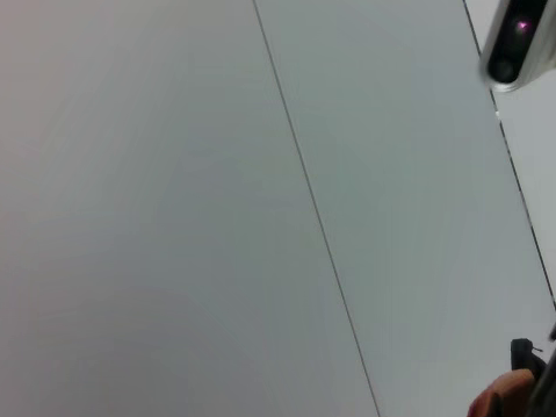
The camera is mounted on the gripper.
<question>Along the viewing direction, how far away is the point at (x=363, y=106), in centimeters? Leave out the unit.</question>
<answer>68.2</answer>
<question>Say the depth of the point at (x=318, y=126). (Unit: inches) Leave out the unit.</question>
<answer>24.6</answer>
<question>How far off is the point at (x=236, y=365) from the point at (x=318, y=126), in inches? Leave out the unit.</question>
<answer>9.1</answer>
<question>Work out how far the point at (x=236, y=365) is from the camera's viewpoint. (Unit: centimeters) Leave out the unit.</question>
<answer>50.4</answer>
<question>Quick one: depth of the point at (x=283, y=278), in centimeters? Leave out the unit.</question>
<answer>55.5</answer>
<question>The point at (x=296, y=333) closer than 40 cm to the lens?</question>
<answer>No</answer>
